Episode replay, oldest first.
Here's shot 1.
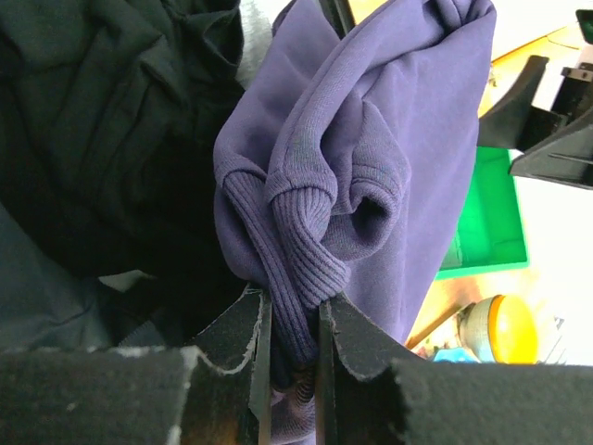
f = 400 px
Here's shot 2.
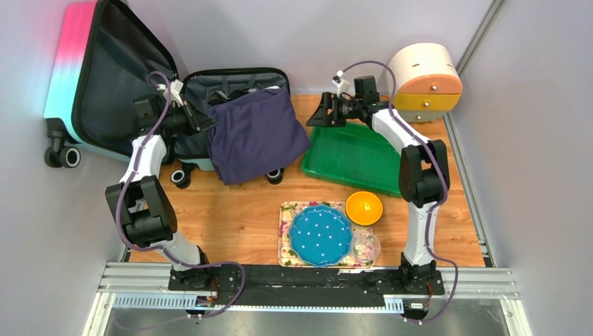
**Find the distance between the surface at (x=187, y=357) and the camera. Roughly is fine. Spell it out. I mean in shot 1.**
four centimetres

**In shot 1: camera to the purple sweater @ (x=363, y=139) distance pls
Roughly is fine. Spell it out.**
thirteen centimetres

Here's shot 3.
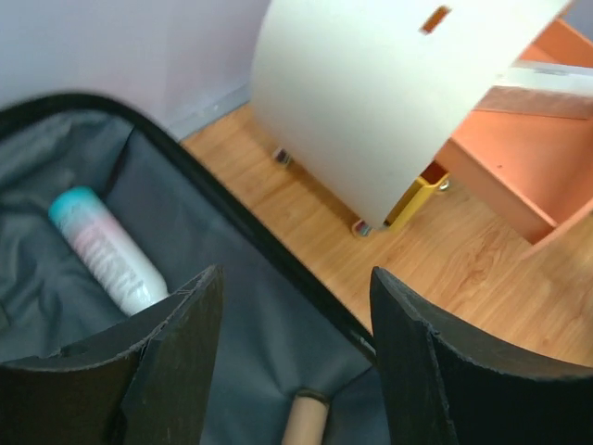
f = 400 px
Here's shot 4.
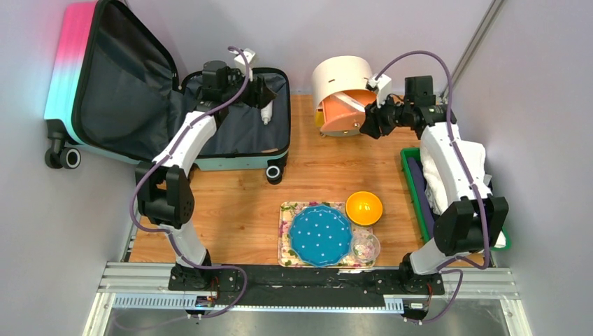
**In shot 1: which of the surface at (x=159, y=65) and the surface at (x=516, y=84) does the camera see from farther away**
the surface at (x=516, y=84)

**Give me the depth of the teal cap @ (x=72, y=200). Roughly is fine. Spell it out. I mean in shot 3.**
thirty-six centimetres

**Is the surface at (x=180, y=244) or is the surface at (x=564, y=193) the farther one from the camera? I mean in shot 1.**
the surface at (x=564, y=193)

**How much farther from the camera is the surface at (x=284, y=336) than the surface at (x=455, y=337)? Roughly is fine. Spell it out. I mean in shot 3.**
twenty-six centimetres

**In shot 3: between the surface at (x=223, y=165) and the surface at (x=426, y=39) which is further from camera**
the surface at (x=223, y=165)

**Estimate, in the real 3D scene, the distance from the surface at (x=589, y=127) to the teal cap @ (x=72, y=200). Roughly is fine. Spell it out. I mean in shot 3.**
forty-five centimetres

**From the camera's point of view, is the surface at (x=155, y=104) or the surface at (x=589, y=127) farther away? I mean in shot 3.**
the surface at (x=155, y=104)

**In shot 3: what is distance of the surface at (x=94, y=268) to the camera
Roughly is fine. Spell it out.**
thirty-five centimetres

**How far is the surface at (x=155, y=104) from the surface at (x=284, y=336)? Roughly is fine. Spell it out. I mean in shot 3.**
twenty-nine centimetres

